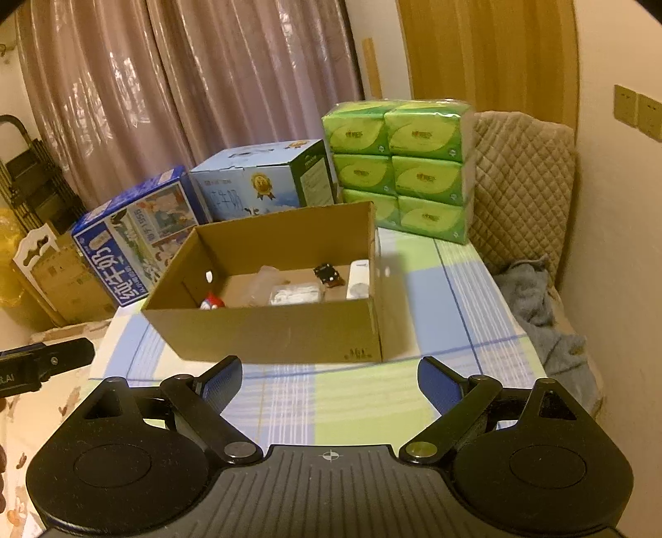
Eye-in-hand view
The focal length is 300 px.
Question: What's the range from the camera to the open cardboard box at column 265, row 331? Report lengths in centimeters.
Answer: 37.6 centimeters

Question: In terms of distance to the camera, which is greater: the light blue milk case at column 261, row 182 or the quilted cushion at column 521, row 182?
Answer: The quilted cushion

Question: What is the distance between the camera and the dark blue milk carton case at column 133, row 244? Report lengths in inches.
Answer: 21.0 inches

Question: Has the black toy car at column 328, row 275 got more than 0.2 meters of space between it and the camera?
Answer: Yes

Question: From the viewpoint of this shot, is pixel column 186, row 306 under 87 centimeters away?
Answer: Yes

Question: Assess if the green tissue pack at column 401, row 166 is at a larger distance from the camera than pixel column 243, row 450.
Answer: Yes

